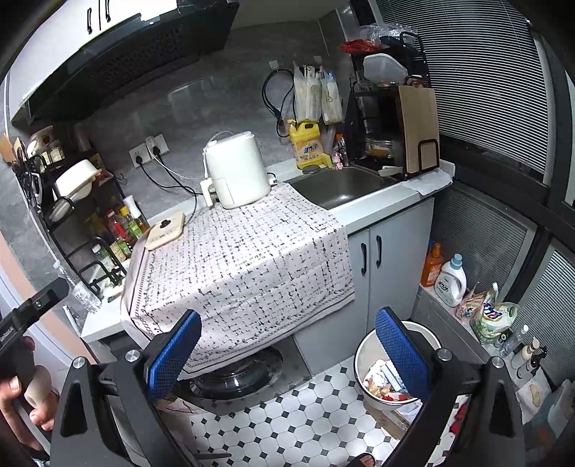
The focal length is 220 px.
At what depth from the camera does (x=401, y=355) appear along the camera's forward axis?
0.260 ft

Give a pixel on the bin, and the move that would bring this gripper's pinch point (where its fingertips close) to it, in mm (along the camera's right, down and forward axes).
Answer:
(381, 359), offset (311, 340, 487)

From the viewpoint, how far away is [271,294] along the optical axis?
58.0 centimetres

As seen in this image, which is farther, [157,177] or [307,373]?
[307,373]

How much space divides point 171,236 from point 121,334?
40.3 centimetres

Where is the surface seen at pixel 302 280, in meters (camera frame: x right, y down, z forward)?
(0.041, 0.094, 0.596)

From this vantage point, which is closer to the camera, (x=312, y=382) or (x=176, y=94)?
(x=176, y=94)

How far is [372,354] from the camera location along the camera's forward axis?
0.569m

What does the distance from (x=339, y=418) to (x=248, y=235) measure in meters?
1.007

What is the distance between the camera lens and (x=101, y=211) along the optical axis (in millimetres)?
668

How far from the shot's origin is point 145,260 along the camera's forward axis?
692 millimetres

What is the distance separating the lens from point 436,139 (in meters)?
0.599

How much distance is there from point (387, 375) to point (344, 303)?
0.962ft

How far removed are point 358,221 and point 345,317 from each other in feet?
1.384

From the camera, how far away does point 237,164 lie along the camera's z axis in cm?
71.2

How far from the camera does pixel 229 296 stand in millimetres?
539

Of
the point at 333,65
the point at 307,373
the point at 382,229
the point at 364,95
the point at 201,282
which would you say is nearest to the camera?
the point at 201,282

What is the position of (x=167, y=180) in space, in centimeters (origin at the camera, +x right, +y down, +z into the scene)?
(-53.5, -29.2, 85.5)
